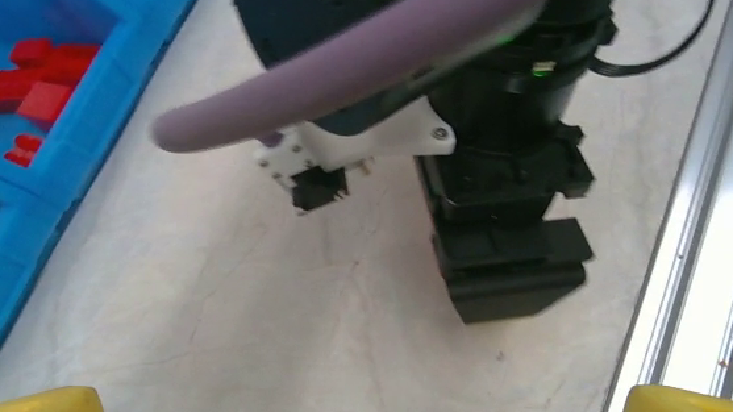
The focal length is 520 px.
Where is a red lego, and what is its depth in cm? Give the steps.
Location: (42, 105)
Edges: (33, 120), (56, 85)
Apparent span = √((56 - 33)² + (120 - 85)²) = 42 px
Real span ≈ 3.3 cm
Distance = focal length · real span / apparent span = 520 · 3.3 / 42 = 40.9 cm
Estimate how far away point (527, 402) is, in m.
0.262
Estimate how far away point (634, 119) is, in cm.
30.6
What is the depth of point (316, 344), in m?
0.302
